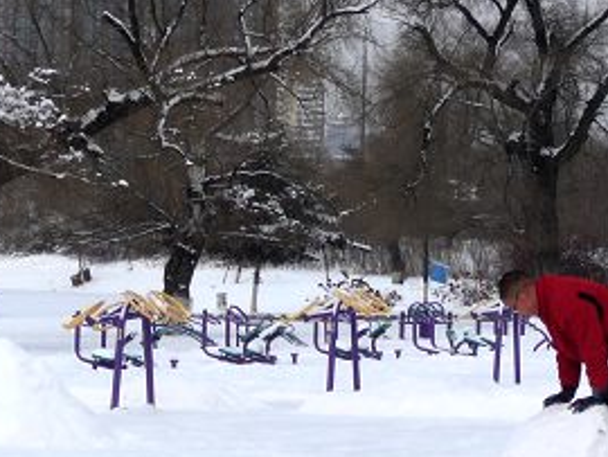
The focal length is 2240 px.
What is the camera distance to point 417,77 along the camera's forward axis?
49405 mm

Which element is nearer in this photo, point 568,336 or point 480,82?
point 568,336

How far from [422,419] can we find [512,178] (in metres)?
32.6

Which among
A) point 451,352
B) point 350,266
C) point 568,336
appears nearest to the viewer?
point 568,336

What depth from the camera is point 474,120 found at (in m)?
54.7

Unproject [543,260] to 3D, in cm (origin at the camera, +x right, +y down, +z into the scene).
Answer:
(512, 67, 4789)

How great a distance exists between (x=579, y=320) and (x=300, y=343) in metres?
26.4

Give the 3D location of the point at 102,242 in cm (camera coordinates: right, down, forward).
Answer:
(-449, 30, 4989)

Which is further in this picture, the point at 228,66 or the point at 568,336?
the point at 228,66

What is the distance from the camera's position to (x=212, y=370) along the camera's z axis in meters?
32.3

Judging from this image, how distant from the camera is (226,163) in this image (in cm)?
5087

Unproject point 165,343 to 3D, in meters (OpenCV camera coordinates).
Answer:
(-2.54, 2.11, 41.05)

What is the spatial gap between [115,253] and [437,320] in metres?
25.8

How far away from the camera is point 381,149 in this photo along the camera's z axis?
56.3 meters

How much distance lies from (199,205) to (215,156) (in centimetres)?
562

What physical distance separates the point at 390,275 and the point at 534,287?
68.8 m

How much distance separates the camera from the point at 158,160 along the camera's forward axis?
46067mm

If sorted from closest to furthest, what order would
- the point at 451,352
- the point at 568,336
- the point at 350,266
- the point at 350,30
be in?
the point at 568,336 → the point at 451,352 → the point at 350,30 → the point at 350,266

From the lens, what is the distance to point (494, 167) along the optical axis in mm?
61818

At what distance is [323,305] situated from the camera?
101 ft

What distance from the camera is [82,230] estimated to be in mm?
50767

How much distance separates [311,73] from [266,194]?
14.7 ft
